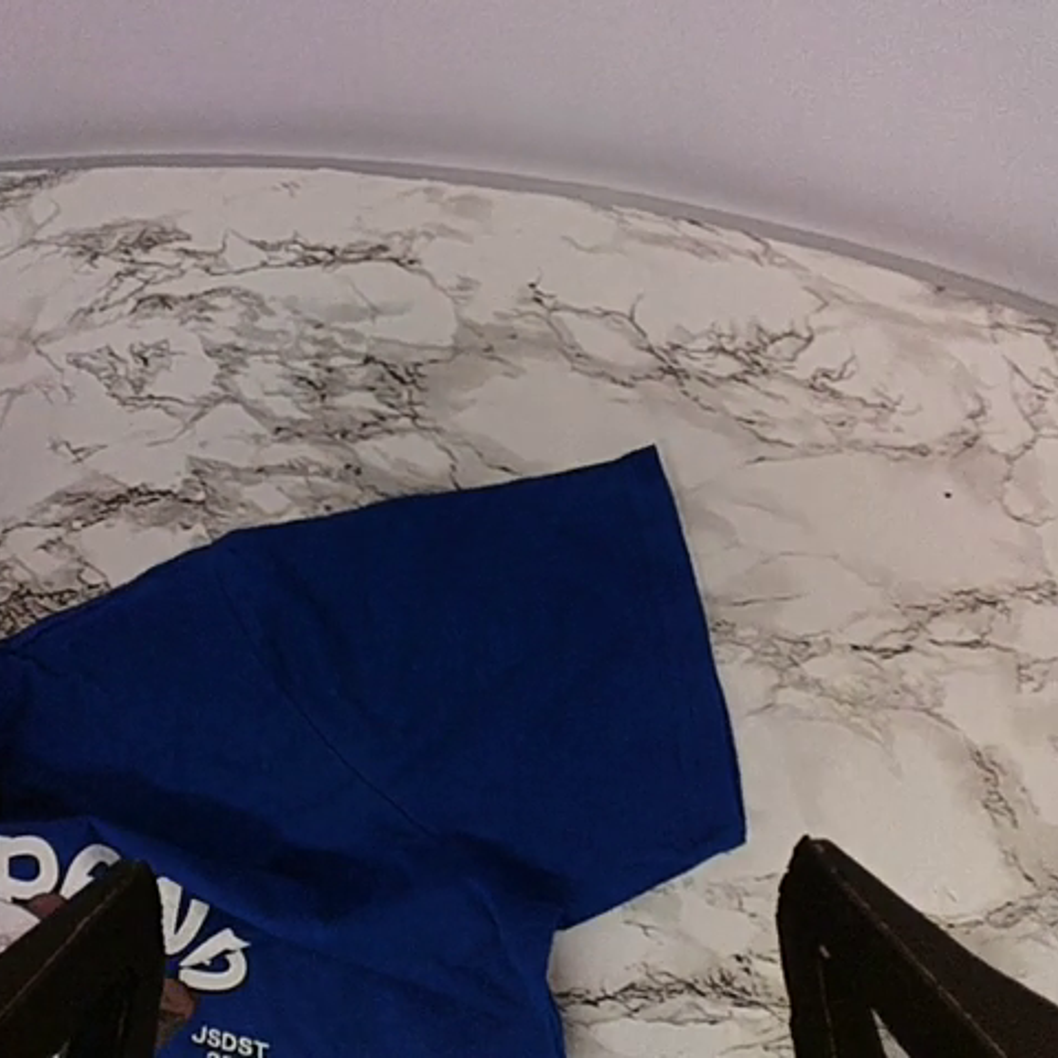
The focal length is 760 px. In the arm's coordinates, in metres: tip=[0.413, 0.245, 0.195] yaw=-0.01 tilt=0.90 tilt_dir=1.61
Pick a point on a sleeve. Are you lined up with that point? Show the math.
Sleeve: pixel (437, 640)
Spot straight below the gripper: (494, 879)
Offset right in the picture ≈ -0.020 m
Offset up in the picture ≈ 0.093 m
Picture right, in the arm's axes = (cos(yaw), sin(yaw)) = (cos(-0.01), sin(-0.01)) = (1.000, -0.010)
Picture up, in the arm's axes = (-sin(yaw), cos(yaw)) = (0.010, 1.000)
Move = offset right × picture right + offset up × picture up = -0.020 × (1.000, -0.010) + 0.093 × (0.010, 1.000) = (-0.019, 0.093) m
Target = tip + move = (0.413, 0.245) + (-0.019, 0.093) = (0.394, 0.338) m
Length of the move = √((-0.019)² + 0.093²) = 0.095 m
Lined up (within 0.02 m)? 0.095 ≥ 0.02, so no
